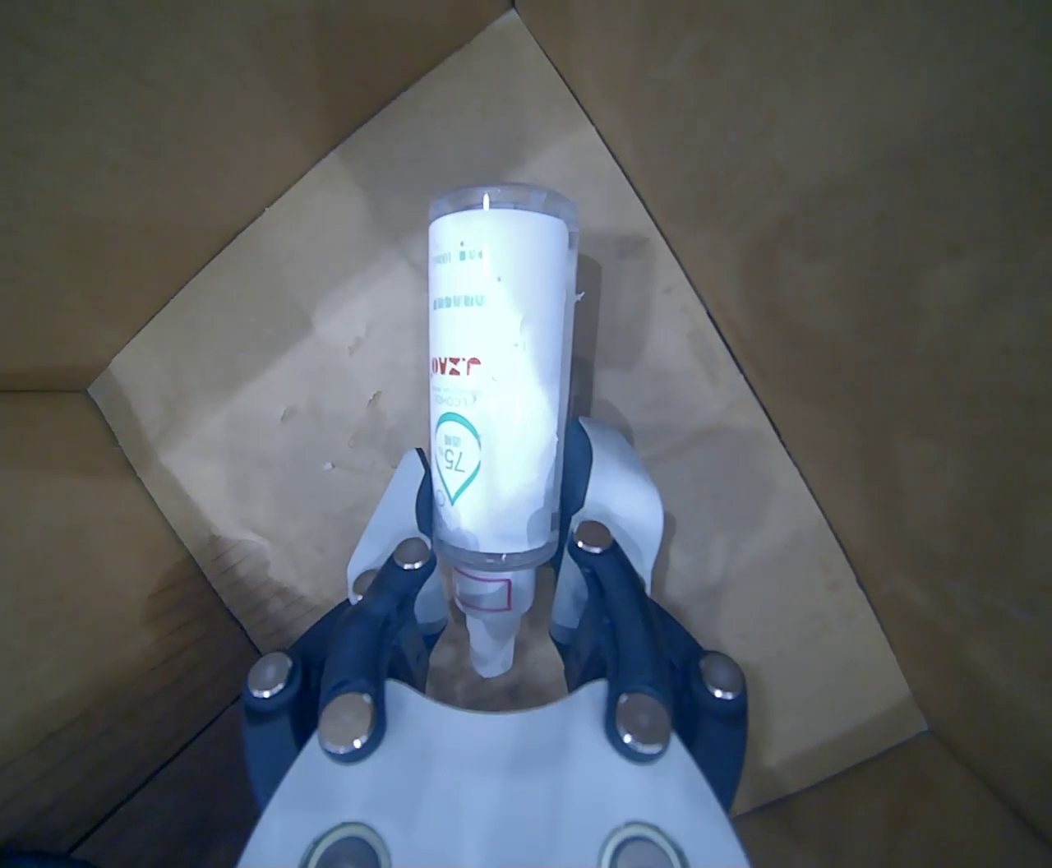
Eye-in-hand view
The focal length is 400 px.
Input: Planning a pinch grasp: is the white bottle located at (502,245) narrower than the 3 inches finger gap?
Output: yes
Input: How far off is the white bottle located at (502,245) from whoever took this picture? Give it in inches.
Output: 3.4 inches
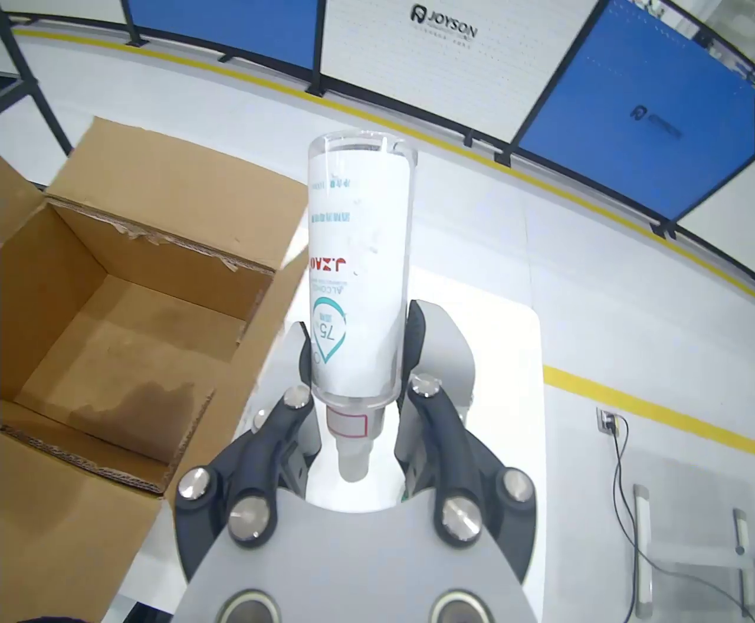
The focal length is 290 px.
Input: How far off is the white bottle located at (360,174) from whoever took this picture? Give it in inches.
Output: 3.3 inches
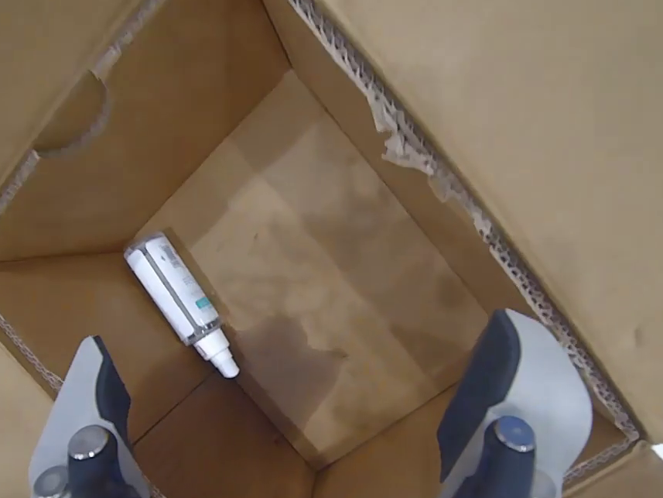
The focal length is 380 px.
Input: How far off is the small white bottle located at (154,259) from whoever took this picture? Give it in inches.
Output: 12.1 inches
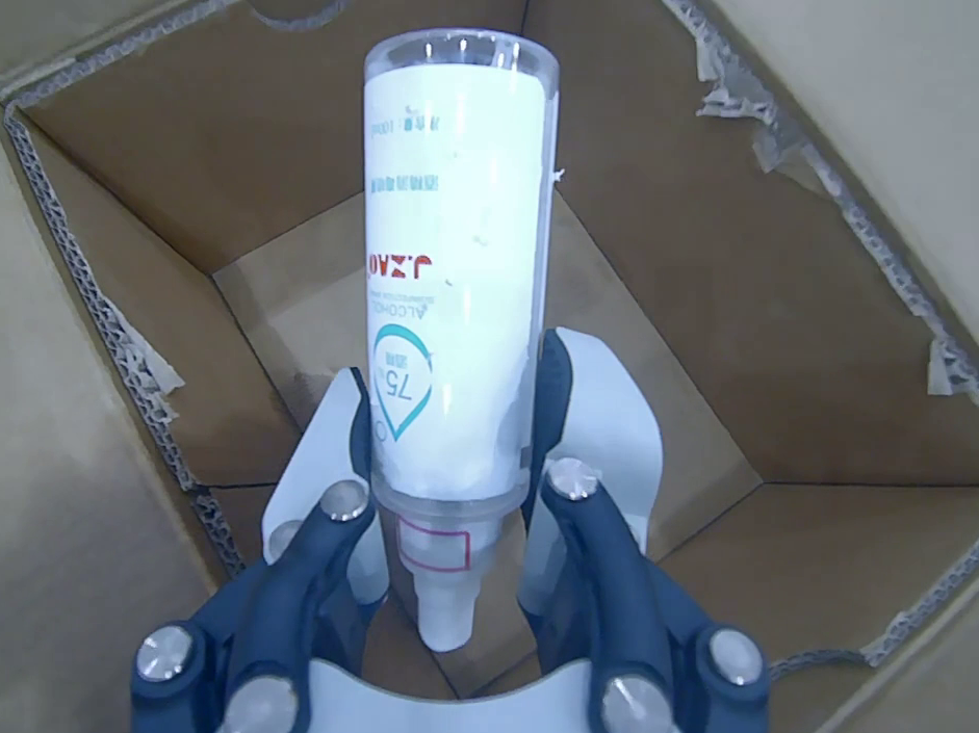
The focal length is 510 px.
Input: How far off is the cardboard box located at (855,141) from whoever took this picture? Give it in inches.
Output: 6.5 inches
